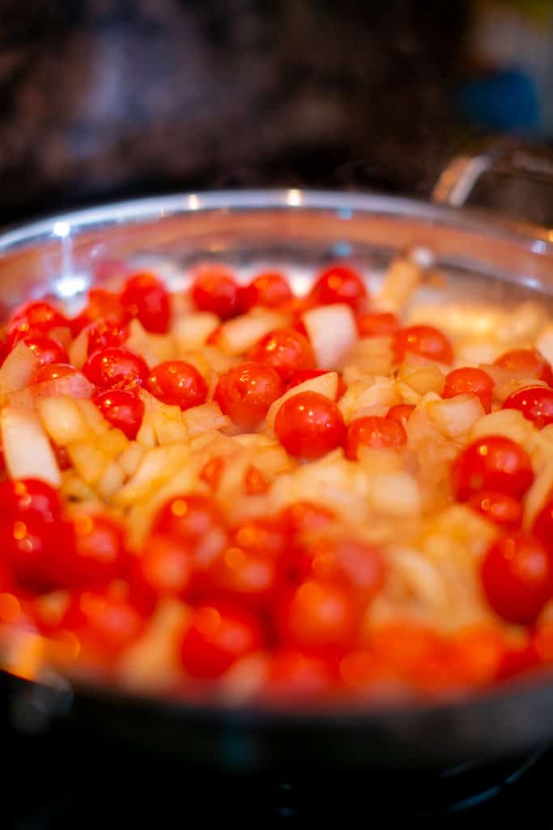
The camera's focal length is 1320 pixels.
the cherry tomato seen at (341, 565) actual length: 2.4 centimeters
lens-to-cherry tomato seen at (341, 565) distance: 32.8 centimeters
